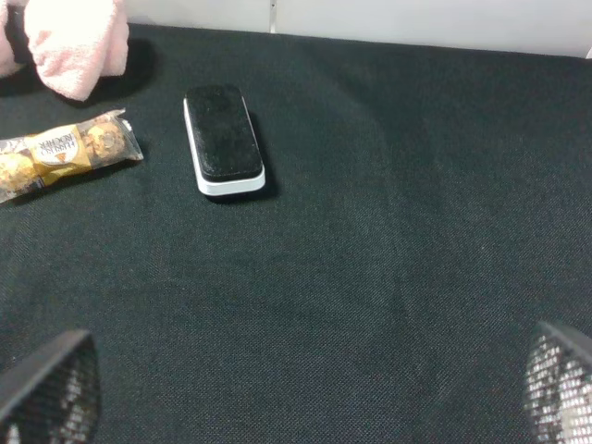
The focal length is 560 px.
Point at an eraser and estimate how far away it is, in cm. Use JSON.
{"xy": [223, 139], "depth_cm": 50.2}
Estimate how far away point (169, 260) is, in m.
0.447
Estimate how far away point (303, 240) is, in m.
0.468
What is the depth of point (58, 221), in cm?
46.5
